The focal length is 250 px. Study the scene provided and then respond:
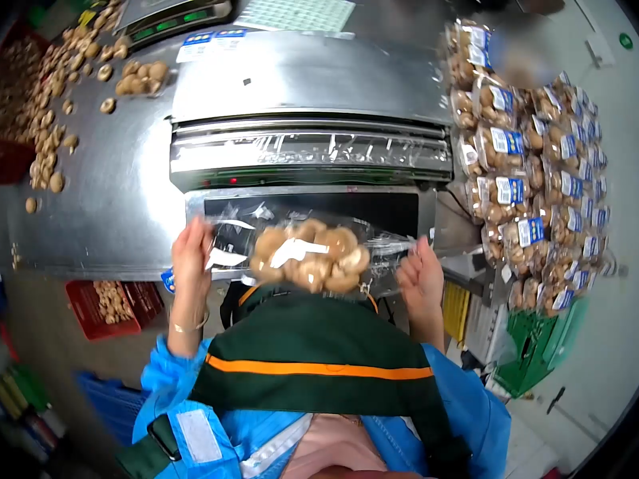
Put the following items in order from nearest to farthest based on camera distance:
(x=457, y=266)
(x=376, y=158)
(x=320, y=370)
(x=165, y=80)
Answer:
1. (x=320, y=370)
2. (x=376, y=158)
3. (x=165, y=80)
4. (x=457, y=266)

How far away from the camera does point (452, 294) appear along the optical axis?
147.2 centimetres

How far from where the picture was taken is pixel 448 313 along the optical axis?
1.50m

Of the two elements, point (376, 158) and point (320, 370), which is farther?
point (376, 158)

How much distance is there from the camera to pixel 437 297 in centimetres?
32.7

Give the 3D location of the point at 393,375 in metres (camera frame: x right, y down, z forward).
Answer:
(0.067, 0.125, 0.193)

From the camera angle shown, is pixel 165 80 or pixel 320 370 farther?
pixel 165 80

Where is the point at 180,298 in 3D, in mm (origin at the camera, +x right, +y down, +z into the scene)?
(-194, 84, 296)

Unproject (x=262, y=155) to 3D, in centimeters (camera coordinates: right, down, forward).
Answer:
(-8.5, -12.5, 34.5)

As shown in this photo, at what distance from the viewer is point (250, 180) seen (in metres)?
0.38

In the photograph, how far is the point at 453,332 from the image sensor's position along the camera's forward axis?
141.8 centimetres

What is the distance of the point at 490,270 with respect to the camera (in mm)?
641

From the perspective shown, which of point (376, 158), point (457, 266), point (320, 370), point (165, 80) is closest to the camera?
point (320, 370)

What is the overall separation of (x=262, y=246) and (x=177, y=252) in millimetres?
125

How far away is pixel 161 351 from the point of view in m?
0.28

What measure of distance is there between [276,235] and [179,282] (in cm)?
15.4

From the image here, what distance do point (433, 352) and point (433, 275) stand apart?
12.1 centimetres

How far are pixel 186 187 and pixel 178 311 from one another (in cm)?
20.7

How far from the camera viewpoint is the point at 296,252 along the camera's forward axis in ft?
1.05

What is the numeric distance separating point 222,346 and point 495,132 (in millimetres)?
718

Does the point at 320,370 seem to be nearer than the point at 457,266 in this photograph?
Yes

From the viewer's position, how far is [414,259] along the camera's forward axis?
13.76 inches

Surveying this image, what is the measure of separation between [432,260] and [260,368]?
0.28 metres
